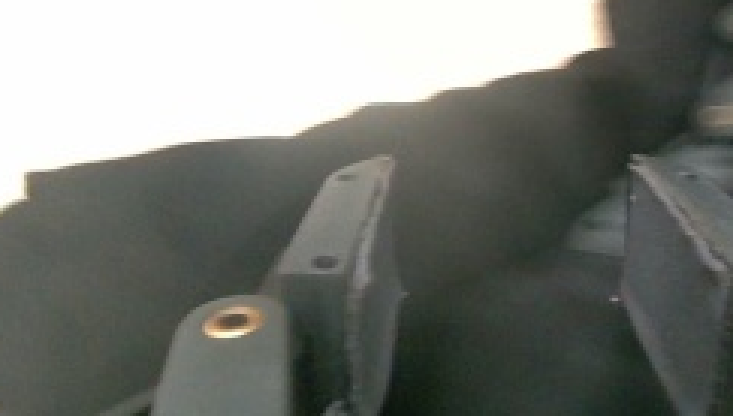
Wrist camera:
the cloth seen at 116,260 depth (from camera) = 18.3 centimeters.
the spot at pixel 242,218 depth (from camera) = 18.9 centimeters.
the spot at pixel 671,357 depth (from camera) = 8.3 centimeters.
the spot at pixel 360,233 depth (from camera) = 8.5 centimeters.
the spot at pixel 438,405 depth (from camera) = 15.0 centimeters.
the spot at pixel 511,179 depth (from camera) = 18.5 centimeters.
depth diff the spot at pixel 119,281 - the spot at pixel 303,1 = -8.4 centimeters.
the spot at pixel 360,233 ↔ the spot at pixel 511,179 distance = 11.0 centimeters.
